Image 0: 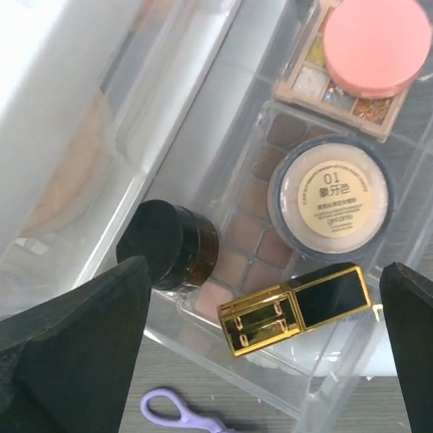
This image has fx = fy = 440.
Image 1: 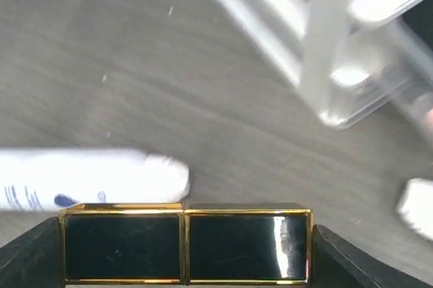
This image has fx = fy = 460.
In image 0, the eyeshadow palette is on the right.
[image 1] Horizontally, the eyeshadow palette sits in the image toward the left.
